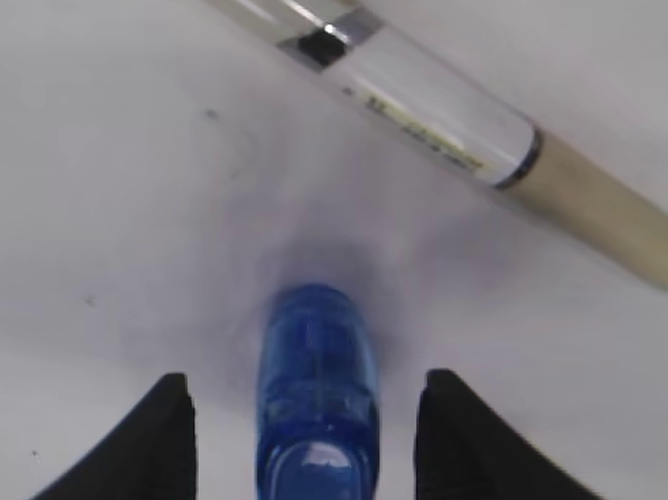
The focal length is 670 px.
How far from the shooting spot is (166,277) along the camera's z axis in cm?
12.5

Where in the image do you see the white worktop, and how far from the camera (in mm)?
(34, 155), 113 mm

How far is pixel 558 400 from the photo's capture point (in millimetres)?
142

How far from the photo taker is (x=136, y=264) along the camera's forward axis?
124 mm

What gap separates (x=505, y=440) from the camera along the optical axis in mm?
92

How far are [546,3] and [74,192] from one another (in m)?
0.084

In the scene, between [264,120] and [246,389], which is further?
[246,389]

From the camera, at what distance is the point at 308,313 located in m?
0.117

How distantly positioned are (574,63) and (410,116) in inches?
1.16

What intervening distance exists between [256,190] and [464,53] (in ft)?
0.136

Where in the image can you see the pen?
(471, 143)

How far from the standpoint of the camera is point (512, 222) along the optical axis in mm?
122

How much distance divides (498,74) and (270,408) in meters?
0.065

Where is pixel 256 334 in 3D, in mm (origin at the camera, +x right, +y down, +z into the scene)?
(-15, 17, 132)

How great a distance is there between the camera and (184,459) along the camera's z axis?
4.21 inches

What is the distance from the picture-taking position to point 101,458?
0.087m

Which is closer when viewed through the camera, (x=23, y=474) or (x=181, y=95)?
(x=181, y=95)

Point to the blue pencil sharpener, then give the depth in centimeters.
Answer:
[316,408], 9.9 centimeters

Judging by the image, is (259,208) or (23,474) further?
(23,474)

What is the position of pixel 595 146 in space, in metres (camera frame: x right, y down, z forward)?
(0.045, -0.018, 0.117)
